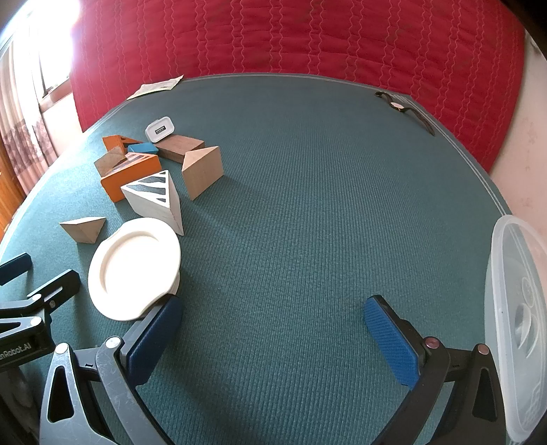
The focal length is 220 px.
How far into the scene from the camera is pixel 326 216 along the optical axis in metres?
0.151

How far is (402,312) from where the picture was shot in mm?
105

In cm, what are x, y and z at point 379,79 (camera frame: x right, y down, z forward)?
(28.6, -39.2, 44.1)

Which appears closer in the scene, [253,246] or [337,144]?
[253,246]

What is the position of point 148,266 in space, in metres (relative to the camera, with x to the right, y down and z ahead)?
(-0.069, 0.023, 0.103)

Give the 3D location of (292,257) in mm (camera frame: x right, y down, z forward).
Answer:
(12, 21, 129)

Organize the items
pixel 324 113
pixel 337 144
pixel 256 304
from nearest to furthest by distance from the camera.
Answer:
1. pixel 256 304
2. pixel 337 144
3. pixel 324 113

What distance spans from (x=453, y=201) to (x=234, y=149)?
0.240 meters

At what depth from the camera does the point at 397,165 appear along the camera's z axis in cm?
20.3

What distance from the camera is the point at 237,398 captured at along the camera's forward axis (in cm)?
7.7

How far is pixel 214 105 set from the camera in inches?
11.78

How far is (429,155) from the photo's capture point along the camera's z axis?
23.0cm

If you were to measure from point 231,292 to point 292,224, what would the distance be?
2.41 inches

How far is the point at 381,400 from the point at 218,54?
69.0 centimetres

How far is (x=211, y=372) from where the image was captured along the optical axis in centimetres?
8.5

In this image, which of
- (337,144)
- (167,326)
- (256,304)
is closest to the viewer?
(167,326)

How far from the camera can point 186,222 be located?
146 mm

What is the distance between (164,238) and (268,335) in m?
0.077

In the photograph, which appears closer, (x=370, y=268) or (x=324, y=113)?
(x=370, y=268)

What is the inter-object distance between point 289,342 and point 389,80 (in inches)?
25.32

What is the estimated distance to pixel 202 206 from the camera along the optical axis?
0.156 meters

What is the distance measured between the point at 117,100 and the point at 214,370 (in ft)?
2.783
